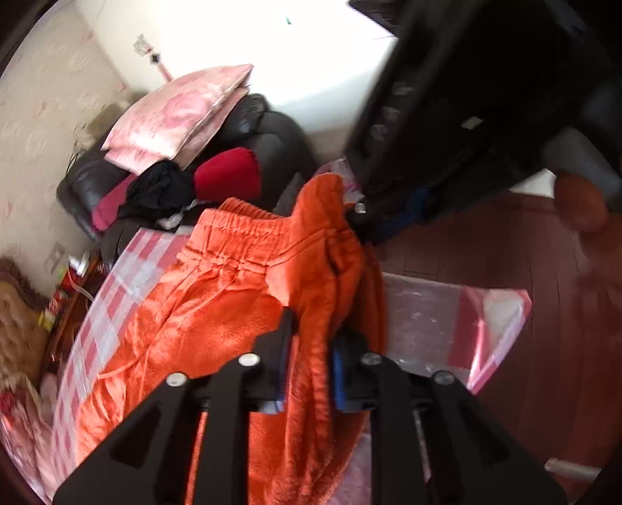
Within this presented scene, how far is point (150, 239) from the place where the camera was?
0.346 m

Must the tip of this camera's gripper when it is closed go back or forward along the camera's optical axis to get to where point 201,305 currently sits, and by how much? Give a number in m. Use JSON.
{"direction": "forward", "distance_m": 0.031}

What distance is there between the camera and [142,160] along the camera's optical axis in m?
0.689

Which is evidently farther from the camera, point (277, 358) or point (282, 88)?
point (282, 88)

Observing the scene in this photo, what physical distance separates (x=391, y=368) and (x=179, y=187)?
0.710m

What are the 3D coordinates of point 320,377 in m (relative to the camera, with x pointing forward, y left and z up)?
(0.085, -0.004, -0.047)

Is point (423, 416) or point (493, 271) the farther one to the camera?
point (493, 271)

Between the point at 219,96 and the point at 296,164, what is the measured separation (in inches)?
16.27

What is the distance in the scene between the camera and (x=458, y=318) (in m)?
0.103

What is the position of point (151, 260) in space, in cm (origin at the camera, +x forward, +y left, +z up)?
(29.3, 23.0, -0.7)

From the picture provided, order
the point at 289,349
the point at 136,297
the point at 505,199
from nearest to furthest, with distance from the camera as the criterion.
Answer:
the point at 289,349
the point at 136,297
the point at 505,199

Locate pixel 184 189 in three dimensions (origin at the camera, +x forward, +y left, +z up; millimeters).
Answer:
(601, 358, 190)

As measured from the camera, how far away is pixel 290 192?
89.0 cm

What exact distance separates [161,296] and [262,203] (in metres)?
0.634

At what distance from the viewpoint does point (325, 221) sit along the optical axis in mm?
116

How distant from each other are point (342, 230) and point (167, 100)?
908 mm

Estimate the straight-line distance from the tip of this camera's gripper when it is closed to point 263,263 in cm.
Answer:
5.3

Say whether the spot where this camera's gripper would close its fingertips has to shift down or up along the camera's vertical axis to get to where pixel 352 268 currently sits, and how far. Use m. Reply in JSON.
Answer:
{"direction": "up", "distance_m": 0.029}

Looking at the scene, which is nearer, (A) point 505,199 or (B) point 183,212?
(B) point 183,212

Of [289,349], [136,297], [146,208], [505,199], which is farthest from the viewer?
[505,199]

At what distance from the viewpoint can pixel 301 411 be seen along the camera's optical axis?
8.3 cm

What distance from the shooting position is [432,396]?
0.061m

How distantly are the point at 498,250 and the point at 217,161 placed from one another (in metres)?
1.001

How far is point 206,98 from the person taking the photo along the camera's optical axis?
650mm

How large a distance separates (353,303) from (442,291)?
52 millimetres

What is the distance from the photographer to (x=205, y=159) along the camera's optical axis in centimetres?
83.1

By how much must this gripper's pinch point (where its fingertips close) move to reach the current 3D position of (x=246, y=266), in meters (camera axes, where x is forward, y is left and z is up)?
(0.035, 0.045, 0.027)
